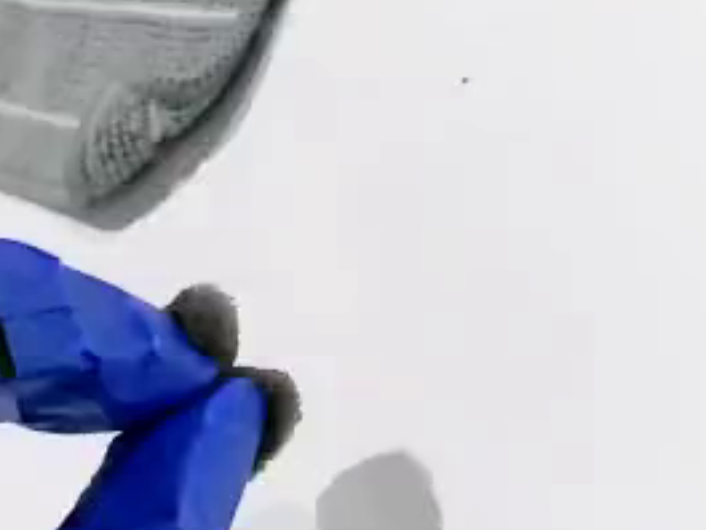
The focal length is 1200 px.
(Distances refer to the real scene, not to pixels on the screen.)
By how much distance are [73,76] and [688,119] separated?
0.510 ft

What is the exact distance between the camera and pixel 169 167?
8.89 inches

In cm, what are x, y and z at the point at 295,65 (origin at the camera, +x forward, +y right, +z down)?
(20.6, -1.0, -3.4)

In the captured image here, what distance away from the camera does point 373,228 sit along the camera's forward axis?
0.179 metres

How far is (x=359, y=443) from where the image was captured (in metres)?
0.167

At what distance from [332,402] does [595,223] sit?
4.8 cm

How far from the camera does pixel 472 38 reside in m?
0.175

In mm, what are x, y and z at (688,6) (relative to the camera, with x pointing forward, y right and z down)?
(148, 41, -32)

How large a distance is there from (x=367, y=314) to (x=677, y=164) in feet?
0.168

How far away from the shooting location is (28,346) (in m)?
0.104

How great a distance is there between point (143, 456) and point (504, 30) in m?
0.082

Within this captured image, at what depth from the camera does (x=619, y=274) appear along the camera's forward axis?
0.144 m

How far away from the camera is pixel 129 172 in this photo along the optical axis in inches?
9.02

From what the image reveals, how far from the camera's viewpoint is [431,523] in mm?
154

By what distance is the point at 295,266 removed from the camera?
7.45 inches

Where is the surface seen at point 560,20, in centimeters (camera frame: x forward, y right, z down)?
(16.3, 2.8, -3.3)

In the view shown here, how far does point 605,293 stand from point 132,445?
0.059 metres

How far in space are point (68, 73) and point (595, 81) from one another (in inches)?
5.62
